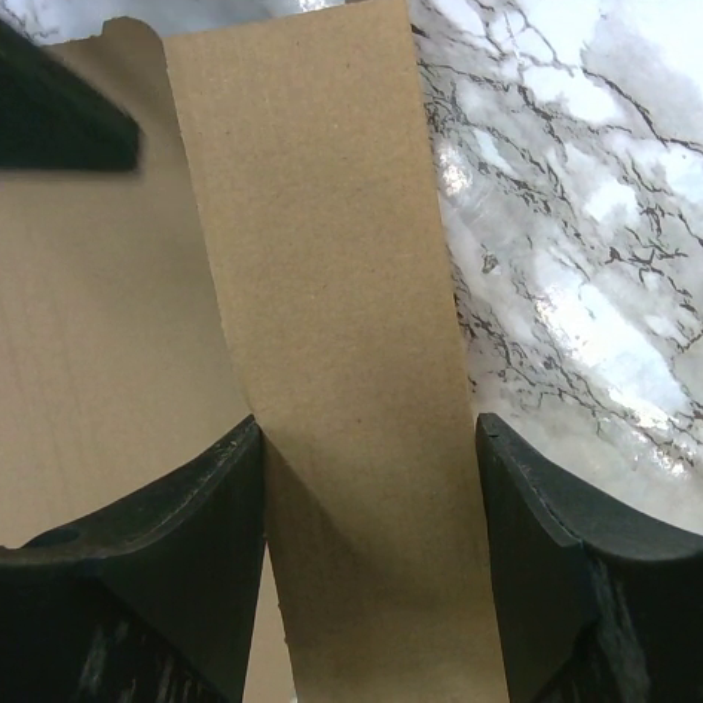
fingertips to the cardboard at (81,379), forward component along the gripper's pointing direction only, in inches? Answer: approx. 2.2 in
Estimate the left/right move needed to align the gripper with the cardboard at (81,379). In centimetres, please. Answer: 11.7 cm left
